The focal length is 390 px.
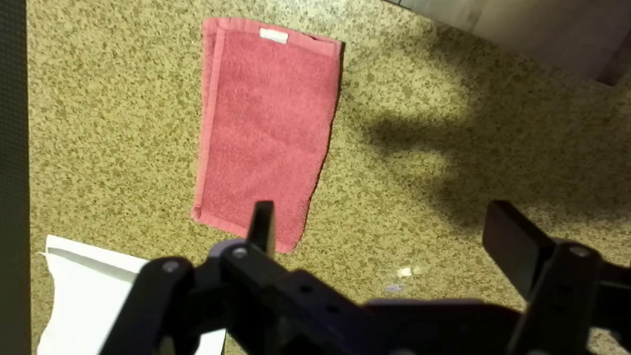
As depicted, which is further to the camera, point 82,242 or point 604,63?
point 82,242

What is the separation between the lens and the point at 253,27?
39.6 cm

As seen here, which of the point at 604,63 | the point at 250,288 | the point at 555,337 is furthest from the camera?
the point at 604,63

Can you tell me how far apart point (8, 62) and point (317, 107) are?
3.030ft

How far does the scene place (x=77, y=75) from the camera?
0.452 metres

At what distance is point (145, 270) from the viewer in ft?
0.344

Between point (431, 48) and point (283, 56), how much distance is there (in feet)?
0.486

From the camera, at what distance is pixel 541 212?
442mm

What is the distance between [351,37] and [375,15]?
31 mm

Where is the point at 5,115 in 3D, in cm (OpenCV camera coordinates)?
(-79.8, -15.9, 98.7)

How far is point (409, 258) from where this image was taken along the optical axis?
49.5cm

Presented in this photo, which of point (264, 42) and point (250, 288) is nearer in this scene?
point (250, 288)

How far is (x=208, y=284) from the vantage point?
11.0cm

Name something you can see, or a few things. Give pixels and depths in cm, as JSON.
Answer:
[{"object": "small white tag", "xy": [273, 35], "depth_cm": 39.5}]

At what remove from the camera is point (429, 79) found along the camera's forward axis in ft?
1.307

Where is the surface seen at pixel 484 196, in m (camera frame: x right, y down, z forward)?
(0.192, 0.022, 0.444)

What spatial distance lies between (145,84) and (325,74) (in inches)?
8.32

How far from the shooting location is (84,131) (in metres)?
0.484
